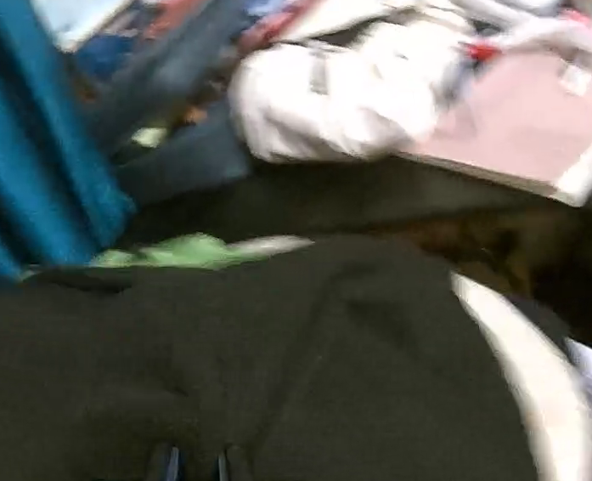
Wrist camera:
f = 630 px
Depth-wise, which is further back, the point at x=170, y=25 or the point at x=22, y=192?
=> The point at x=170, y=25.
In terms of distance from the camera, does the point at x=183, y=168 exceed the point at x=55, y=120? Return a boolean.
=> True
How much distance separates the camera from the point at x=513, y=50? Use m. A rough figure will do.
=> About 0.55 m.
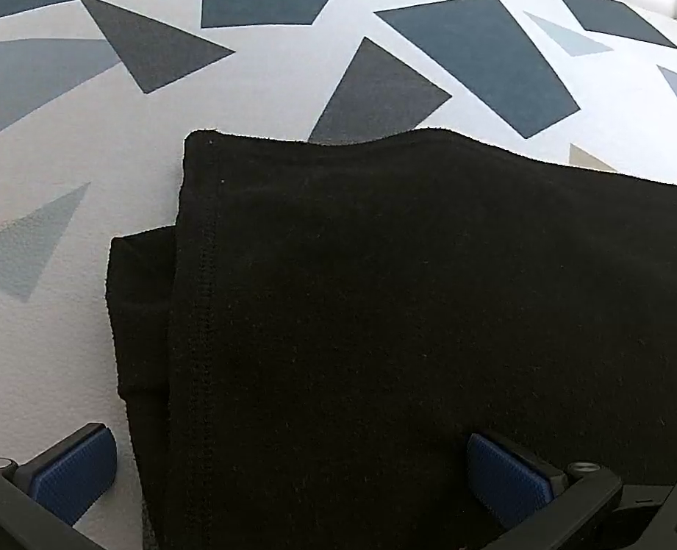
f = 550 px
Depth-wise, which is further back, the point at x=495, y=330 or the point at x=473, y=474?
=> The point at x=495, y=330.
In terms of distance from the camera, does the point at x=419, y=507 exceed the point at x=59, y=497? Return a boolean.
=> True
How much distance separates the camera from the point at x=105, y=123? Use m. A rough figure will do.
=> About 0.22 m.
